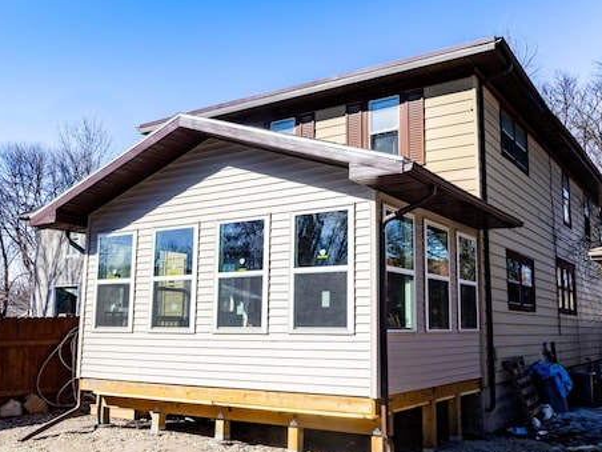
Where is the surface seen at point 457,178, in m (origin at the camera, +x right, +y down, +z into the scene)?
(2.50, -0.77, 9.09)

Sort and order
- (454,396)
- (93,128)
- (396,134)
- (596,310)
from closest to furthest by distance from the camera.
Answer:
(454,396) → (396,134) → (596,310) → (93,128)

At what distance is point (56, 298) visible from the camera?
17.5 m

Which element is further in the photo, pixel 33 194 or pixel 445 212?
pixel 33 194

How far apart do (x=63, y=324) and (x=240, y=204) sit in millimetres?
5432

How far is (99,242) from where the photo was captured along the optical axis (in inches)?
381

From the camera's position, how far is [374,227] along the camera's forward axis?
6827 millimetres

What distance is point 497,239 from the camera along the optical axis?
9917 mm

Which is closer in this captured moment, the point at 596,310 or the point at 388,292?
the point at 388,292

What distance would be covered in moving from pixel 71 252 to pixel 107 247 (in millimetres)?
8802

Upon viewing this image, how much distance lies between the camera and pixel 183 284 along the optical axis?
28.1 ft

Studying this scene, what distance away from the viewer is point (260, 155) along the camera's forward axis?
8070 millimetres

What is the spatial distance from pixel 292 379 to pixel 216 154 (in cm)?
346

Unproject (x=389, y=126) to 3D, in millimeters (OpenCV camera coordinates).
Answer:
(1529, -1720, 9870)

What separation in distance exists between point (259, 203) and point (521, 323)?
19.4 ft

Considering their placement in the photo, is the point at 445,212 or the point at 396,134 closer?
the point at 445,212

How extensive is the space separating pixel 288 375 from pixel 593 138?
17.1m

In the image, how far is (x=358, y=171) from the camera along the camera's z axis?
6535 millimetres

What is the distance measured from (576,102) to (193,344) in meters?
19.3

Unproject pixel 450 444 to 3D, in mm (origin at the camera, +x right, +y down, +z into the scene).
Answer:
(2165, 3154, 8173)

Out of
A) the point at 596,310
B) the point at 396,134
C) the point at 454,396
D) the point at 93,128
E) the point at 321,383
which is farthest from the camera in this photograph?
the point at 93,128

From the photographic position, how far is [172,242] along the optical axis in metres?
8.82

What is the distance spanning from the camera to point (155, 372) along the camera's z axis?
337 inches
